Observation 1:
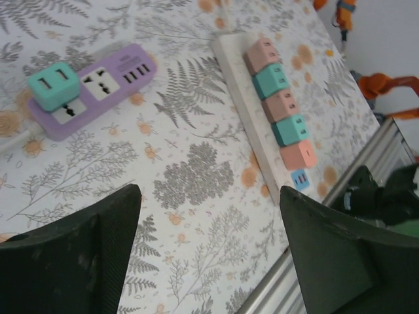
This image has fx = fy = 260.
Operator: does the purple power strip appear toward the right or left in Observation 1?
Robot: left
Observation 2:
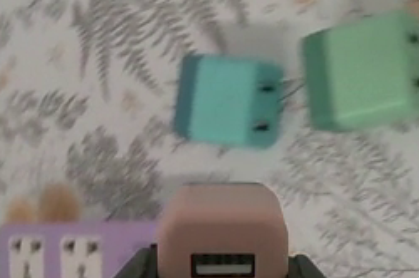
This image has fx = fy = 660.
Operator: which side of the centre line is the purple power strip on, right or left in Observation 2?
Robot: left
